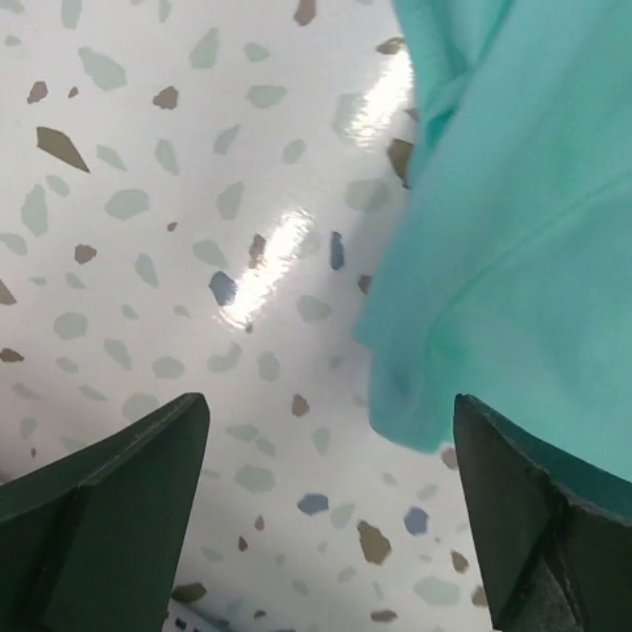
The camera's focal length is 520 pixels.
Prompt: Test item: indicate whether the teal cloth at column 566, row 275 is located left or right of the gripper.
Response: right

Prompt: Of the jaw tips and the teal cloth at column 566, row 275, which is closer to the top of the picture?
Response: the teal cloth at column 566, row 275

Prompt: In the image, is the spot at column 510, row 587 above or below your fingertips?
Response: below

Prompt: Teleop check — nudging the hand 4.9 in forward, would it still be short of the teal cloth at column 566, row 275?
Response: no

